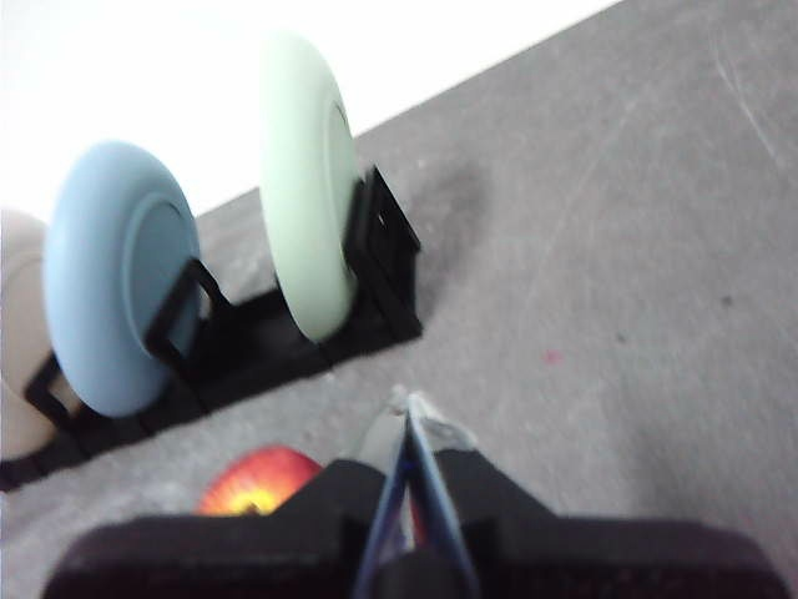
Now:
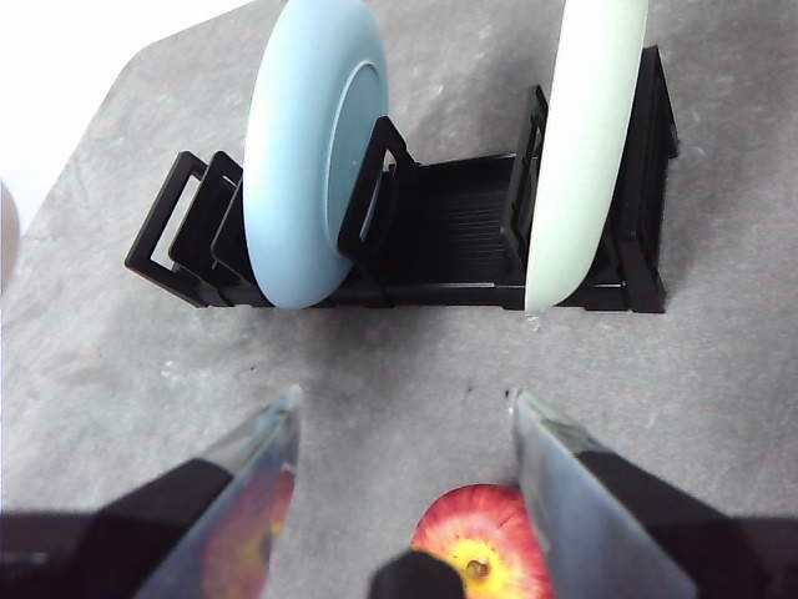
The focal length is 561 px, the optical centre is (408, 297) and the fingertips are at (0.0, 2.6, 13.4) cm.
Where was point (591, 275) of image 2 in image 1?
[356, 313]
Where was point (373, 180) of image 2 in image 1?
[184, 301]
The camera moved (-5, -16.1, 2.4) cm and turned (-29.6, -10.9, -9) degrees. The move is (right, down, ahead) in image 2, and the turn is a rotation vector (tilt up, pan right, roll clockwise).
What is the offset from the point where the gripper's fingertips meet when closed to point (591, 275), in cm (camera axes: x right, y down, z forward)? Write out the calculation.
In image 1: (356, 313)
Lens distortion: small
Without the rotation = (356, 313) rotated by (29.6, 10.9, 9) degrees = (489, -1)
Shift in y = -1 - 275 = -276 px
Pixels from centre = -1 - 297 = -298 px
Depth = (focal length · move down - pixels from centre · move ahead) / shift = (561 · (-16.1) - (-298) · 2.4) / (-276) = (-9032.1 - (-715.2)) / (-276) = -8316.9 / (-276) = 30.1 cm
Right of the camera = (x - centre x) · depth / focal length = (591 - 408) · 30.1 / 561 = 9.8 cm
Down from the camera = (y - centre y) · depth / focal length = (275 - 297) · 30.1 / 561 = -1.2 cm
Offset = (right, down, depth) - fingertips = (9.8, -1.2, 30.1) - (0.0, 2.6, 13.4) = (9.8, -3.8, 16.7) cm
Between the fingers? no
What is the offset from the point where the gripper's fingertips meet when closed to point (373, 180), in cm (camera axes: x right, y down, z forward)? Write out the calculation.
In image 1: (184, 301)
Lens distortion: small
Without the rotation = (184, 301) rotated by (29.6, 10.9, 9) degrees = (304, -39)
Shift in y = -39 - 180 = -219 px
Pixels from centre = -39 - 297 = -336 px
Depth = (focal length · move down - pixels from centre · move ahead) / shift = (561 · (-16.1) - (-336) · 2.4) / (-219) = (-9032.1 - (-806.4)) / (-219) = -8225.7 / (-219) = 37.6 cm
Right of the camera = (x - centre x) · depth / focal length = (373 - 408) · 37.6 / 561 = -2.3 cm
Down from the camera = (y - centre y) · depth / focal length = (180 - 297) · 37.6 / 561 = -7.8 cm
Offset = (right, down, depth) - fingertips = (-2.3, -7.8, 37.6) - (0.0, 2.6, 13.4) = (-2.3, -10.4, 24.2) cm
Between the fingers? no
